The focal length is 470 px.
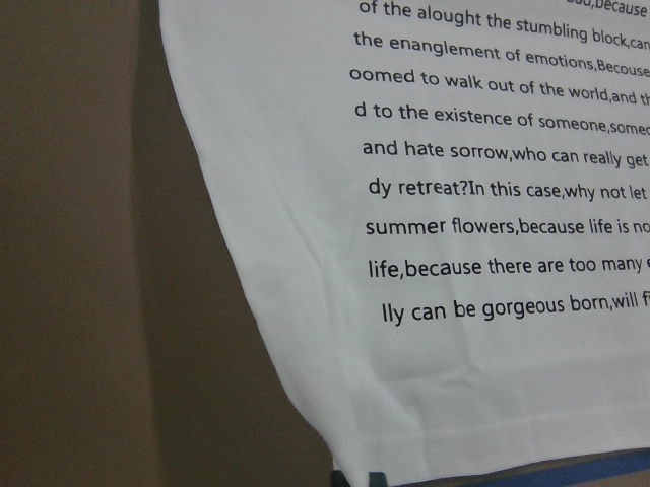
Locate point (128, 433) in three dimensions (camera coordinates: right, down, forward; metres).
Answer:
(-0.082, 0.078, 0.197)

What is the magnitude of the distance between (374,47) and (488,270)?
14.2cm

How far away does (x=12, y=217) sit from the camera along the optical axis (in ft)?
0.67

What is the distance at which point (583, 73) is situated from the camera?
0.31m

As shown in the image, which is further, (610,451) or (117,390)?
(610,451)

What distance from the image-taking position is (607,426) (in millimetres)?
253

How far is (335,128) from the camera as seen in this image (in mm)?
253

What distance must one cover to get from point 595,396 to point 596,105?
0.599 feet

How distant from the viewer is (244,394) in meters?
0.21

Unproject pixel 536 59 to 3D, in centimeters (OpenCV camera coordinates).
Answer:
(13.5, -11.9, 30.1)

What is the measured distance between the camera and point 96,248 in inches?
8.29

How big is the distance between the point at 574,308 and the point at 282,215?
0.17 meters

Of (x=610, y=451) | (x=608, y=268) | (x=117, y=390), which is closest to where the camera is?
(x=117, y=390)

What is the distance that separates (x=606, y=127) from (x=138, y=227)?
28.9 centimetres

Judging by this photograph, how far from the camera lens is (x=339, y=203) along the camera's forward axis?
0.24 metres

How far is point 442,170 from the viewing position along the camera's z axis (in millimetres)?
264

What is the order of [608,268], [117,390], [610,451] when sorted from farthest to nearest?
[608,268]
[610,451]
[117,390]

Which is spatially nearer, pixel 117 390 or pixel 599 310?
pixel 117 390

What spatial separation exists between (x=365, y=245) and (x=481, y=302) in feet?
0.23

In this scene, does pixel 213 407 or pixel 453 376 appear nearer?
pixel 213 407

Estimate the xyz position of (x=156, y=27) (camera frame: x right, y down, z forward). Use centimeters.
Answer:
(-8.6, -11.2, 24.2)

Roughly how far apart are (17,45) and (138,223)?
10.4cm

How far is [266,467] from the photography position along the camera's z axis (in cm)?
20.7
